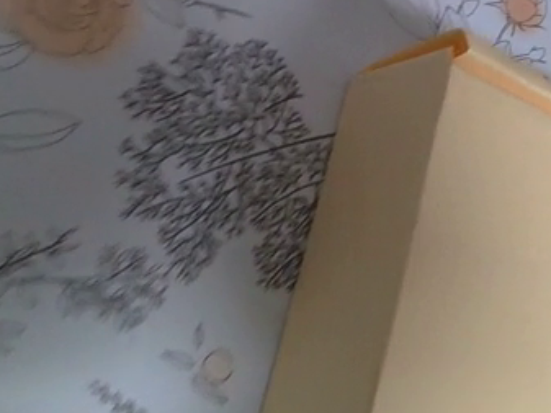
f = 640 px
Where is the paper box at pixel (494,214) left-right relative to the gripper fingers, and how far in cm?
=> right 4.8cm
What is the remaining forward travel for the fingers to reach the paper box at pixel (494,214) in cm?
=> about 4.1cm
